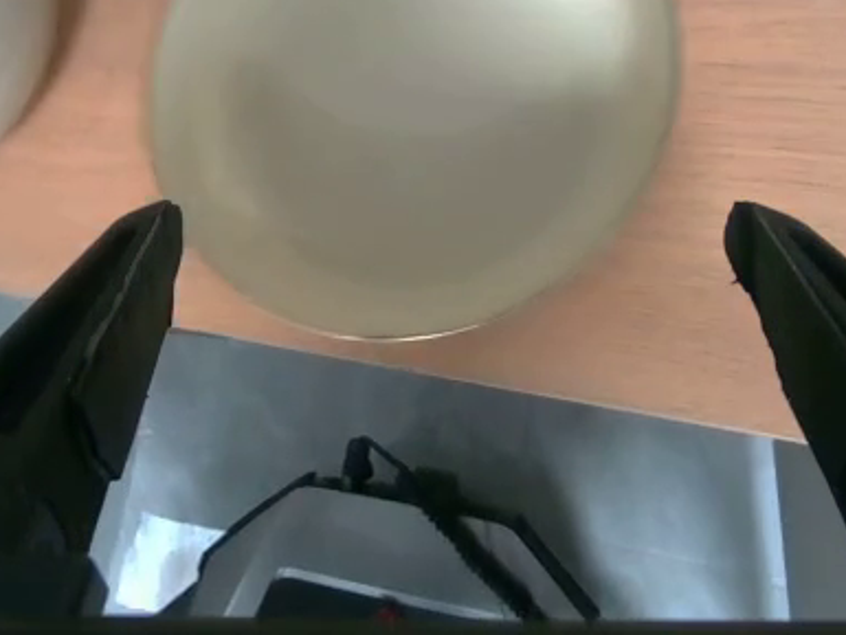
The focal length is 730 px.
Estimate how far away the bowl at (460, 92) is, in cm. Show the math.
Actual size ≈ 15.4 cm
Opposite edges: (152, 92), (677, 92)
Size in the image = 677 - 152 = 525 px
Depth = focal length * actual size / size in the image = 730 * 15.4 / 525 = 21.4 cm
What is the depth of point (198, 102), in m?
0.224
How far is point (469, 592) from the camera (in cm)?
85.9
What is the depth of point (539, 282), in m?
0.193
